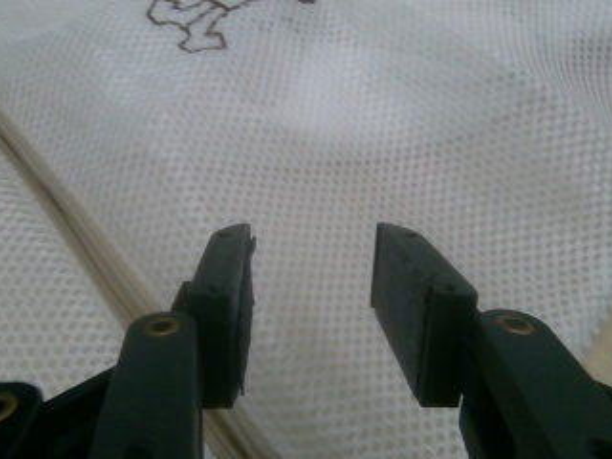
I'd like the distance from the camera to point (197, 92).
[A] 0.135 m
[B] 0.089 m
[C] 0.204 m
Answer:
[C]
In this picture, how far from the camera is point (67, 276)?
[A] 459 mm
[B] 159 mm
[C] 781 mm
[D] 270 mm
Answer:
[B]
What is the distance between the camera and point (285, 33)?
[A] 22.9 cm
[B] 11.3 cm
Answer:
[A]
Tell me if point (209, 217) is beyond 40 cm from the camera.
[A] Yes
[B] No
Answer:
[B]
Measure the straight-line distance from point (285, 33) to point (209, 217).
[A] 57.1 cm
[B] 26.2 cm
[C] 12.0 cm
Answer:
[C]
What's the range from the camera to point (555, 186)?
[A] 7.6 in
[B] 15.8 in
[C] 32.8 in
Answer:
[A]
